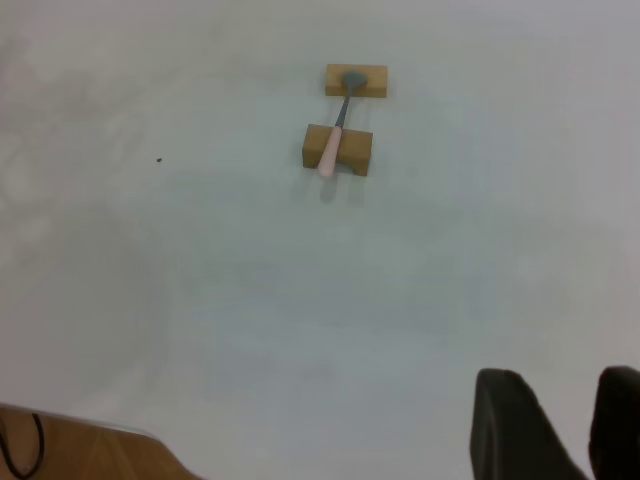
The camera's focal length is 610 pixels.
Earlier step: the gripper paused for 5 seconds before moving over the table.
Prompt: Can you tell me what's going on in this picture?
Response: A utensil with a pink handle rests across two brown blocks on a pale surface, with dark gripper fingers showing at the lower right.

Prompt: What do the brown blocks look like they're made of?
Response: They look like they're made of wood.

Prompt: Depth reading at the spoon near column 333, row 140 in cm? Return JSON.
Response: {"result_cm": 53.3}

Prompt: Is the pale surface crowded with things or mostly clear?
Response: Mostly clear

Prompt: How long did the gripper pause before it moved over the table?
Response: It paused for 5 seconds.

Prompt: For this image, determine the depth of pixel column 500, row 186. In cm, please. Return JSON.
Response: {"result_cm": 54.6}

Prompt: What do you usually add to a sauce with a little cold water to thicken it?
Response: Cornstarch

